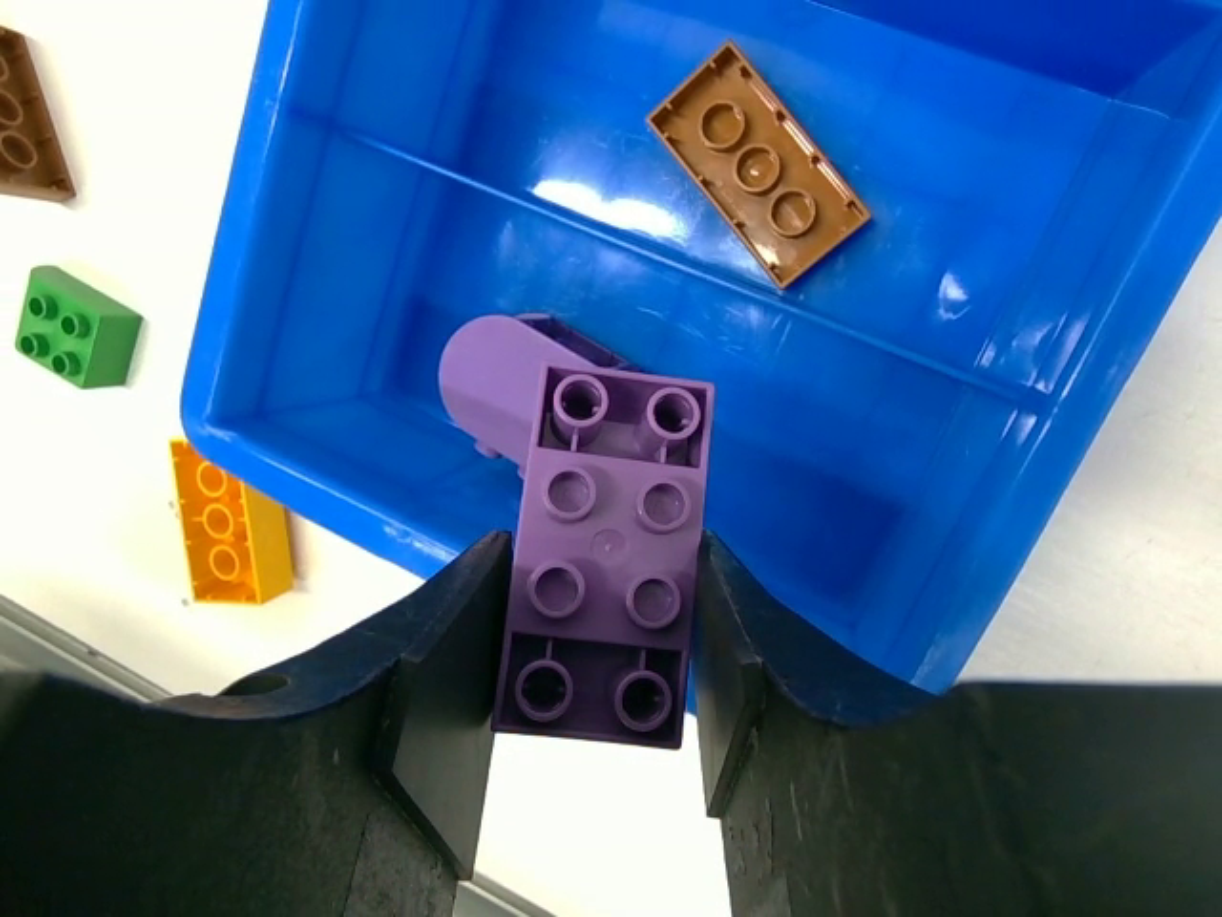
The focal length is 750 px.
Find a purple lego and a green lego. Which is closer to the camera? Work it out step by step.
Purple lego: at (617, 467), depth ≈ 12.8 cm
Green lego: at (73, 333), depth ≈ 27.7 cm
Comparison: 12.8 < 27.7
Closer: purple lego
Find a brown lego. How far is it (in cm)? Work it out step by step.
Location: (722, 123)
Endpoints: (688, 79), (827, 252)
Size in the image = √((827 - 688)² + (252 - 79)²) = 222 px
Physical size ≈ 6.3 cm
Distance from the camera = focal length · physical size / size in the image = 750 · 6.3 / 222 = 21.3 cm
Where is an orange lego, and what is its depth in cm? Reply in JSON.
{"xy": [235, 530], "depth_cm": 27.6}
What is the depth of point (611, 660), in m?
0.13
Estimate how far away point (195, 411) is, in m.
0.19
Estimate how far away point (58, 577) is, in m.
0.33
